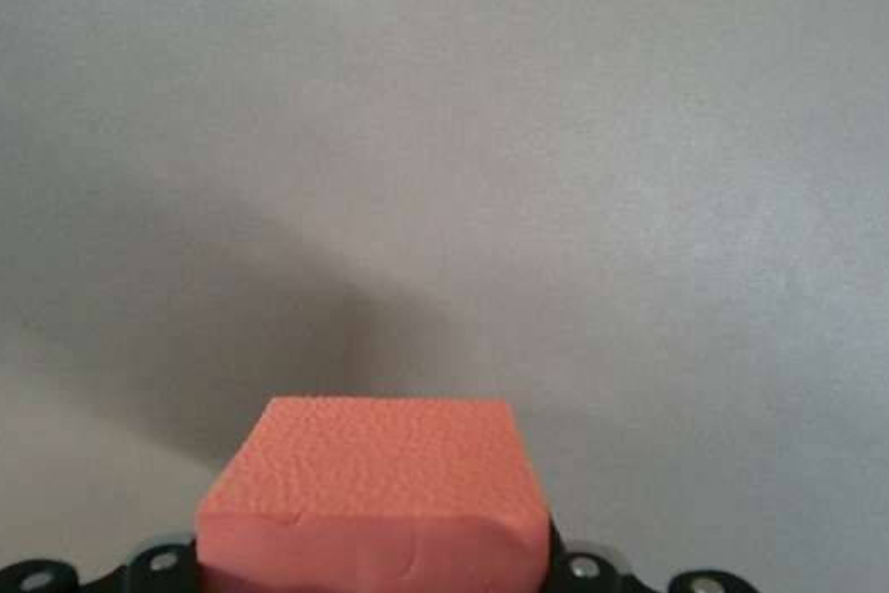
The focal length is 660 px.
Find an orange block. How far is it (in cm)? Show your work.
Pixel: (374, 529)
Edge pixels: (198, 536), (548, 536)
Size in the image = 548 - 198 = 350 px
Actual size ≈ 5.8 cm
Distance from the camera = focal length × actual size / size in the image = 660 × 5.8 / 350 = 10.9 cm
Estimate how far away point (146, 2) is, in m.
0.193
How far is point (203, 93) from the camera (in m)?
0.199
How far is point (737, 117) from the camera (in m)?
0.201
